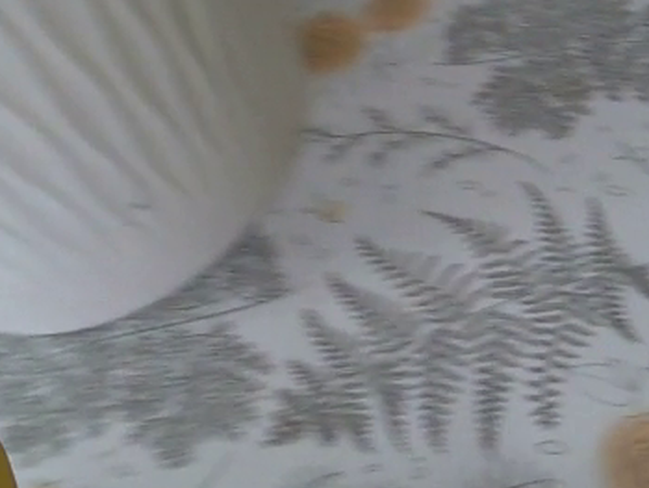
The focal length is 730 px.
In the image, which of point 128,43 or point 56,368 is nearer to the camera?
point 128,43

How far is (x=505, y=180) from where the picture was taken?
301 mm

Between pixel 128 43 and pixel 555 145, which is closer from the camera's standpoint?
pixel 128 43

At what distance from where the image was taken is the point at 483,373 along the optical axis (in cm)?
26.8

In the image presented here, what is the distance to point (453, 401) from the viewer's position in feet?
0.872

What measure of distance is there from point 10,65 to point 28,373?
16.9cm

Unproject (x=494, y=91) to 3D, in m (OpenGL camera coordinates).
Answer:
(0.077, 0.069, -0.322)

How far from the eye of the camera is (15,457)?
0.962ft

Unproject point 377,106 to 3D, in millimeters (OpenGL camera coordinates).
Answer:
(25, 64, -332)

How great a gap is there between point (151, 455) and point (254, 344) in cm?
5.6

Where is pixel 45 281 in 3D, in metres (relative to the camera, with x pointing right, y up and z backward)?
(-0.100, -0.013, -0.266)

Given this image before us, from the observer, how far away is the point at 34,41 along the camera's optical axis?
0.177 metres

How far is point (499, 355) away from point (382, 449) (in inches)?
2.16

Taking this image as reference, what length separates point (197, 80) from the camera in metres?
0.232

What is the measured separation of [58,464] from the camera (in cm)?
28.8

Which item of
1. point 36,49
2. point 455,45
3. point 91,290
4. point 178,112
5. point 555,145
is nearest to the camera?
point 36,49

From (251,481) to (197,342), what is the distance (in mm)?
60

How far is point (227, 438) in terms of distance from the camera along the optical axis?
278 millimetres

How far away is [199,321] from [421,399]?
96 millimetres

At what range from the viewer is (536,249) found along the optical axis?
284mm

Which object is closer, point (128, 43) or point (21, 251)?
point (128, 43)

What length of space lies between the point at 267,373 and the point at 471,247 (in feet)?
0.311

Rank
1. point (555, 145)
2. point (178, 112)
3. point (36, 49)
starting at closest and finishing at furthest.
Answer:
point (36, 49)
point (178, 112)
point (555, 145)
